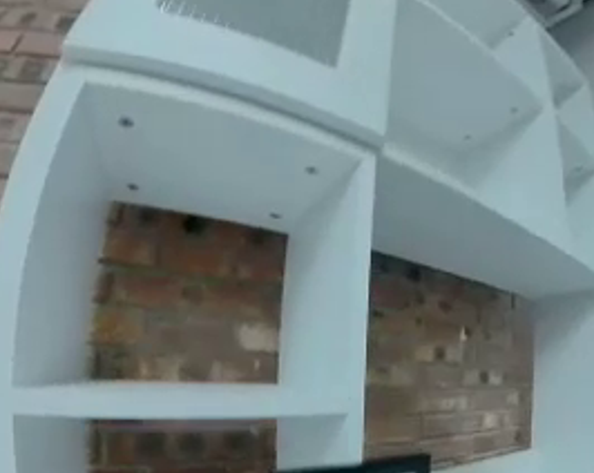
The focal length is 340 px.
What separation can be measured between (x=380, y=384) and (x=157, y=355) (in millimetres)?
416

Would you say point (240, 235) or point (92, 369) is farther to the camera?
point (240, 235)

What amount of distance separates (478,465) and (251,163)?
704 millimetres

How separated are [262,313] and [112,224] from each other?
0.28m

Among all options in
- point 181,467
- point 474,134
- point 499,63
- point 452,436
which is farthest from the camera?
point 474,134

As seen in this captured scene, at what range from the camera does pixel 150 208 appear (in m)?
0.58

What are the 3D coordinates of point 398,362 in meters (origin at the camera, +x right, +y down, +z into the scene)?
(0.206, 0.257, 0.649)

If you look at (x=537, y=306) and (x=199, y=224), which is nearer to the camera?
(x=199, y=224)

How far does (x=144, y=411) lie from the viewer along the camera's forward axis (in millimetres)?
216

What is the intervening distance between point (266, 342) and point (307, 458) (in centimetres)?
26.7

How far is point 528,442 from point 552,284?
515 millimetres

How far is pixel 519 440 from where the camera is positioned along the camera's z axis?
0.71m

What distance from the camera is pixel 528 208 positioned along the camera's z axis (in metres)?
0.58

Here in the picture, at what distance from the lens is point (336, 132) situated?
13.55 inches

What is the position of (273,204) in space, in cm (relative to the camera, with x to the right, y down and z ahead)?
(-3.0, -4.2, 46.5)

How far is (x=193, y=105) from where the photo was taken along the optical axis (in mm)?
311

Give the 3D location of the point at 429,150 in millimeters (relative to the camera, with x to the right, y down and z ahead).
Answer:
(287, -209, 759)

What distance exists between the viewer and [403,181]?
0.41 metres

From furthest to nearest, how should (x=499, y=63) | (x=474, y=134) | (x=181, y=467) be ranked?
1. (x=474, y=134)
2. (x=499, y=63)
3. (x=181, y=467)

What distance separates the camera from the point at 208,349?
21.18 inches

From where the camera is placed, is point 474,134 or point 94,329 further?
point 474,134

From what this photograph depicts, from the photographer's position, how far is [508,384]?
756 millimetres

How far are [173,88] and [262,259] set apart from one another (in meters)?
0.36
